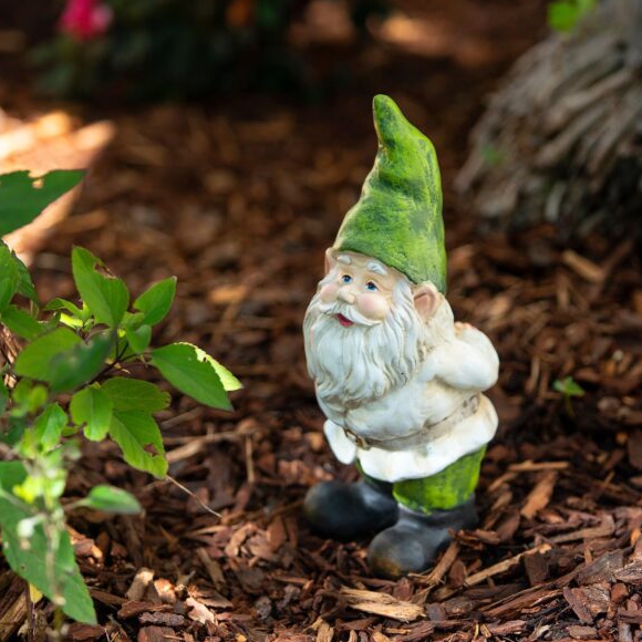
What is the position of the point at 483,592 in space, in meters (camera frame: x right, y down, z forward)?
(0.34, 0.57, 2.19)

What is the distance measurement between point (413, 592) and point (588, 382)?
0.91 m

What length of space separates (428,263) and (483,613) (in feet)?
2.34

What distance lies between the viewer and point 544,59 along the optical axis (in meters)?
3.90

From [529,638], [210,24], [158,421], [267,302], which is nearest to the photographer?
[529,638]

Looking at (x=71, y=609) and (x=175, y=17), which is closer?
(x=71, y=609)

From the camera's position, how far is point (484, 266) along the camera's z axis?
344 centimetres

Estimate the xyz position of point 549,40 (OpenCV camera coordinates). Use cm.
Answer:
(89, -110, 405)

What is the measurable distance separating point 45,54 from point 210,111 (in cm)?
86

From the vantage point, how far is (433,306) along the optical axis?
207 centimetres

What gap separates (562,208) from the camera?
346cm

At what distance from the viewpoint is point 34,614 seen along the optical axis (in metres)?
2.03

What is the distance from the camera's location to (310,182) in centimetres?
432

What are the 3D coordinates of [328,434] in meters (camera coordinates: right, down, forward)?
(0.02, 0.26, 2.33)

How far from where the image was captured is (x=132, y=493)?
2.59 meters

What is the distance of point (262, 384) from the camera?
10.00 ft

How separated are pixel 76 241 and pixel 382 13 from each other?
1951 mm

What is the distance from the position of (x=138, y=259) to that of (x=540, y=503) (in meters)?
1.91

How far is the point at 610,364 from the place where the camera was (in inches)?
114

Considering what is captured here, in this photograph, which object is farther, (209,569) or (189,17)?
(189,17)

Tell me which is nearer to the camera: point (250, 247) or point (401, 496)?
point (401, 496)

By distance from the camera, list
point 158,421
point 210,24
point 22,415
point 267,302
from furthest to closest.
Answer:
1. point 210,24
2. point 267,302
3. point 158,421
4. point 22,415

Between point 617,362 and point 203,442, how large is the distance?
3.85ft
